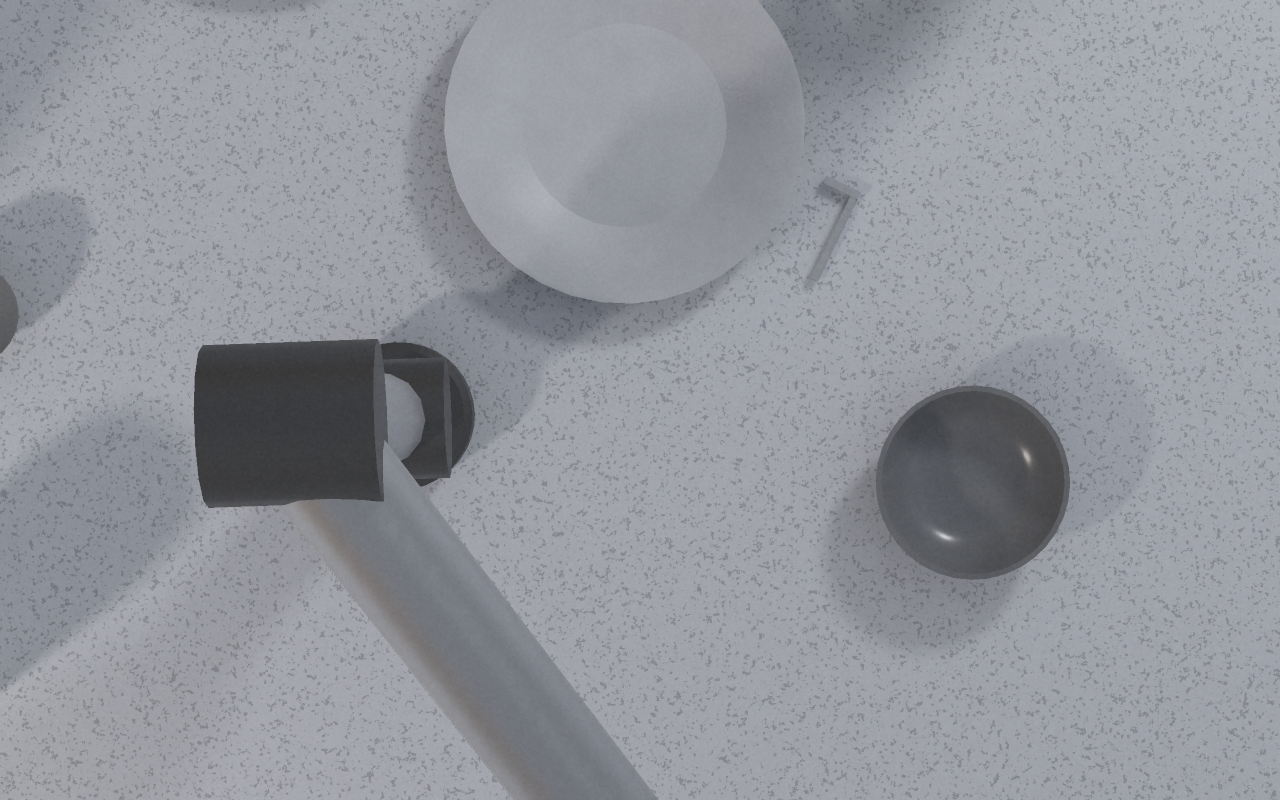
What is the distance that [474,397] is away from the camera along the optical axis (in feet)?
5.697

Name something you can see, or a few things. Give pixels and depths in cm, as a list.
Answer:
- plate (624, 139): 173.1 cm
- hex key (837, 225): 173.0 cm

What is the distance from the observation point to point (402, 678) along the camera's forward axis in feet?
5.703

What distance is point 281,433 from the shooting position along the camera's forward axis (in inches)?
45.67

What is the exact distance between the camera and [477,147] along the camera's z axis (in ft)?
5.644

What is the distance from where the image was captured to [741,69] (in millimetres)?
1724

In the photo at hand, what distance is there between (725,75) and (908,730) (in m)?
0.375

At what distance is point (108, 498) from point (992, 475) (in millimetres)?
487

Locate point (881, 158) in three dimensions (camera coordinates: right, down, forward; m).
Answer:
(0.133, -0.133, 1.735)

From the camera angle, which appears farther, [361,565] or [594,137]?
[594,137]

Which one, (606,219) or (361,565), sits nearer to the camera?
(361,565)

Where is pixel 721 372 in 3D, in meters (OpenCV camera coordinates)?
(0.045, -0.015, 1.736)

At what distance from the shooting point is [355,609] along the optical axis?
1.738 m

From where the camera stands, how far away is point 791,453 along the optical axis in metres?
1.737

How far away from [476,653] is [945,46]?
630 millimetres

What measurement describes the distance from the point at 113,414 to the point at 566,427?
25.0 cm

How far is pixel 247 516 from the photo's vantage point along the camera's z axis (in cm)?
173.7
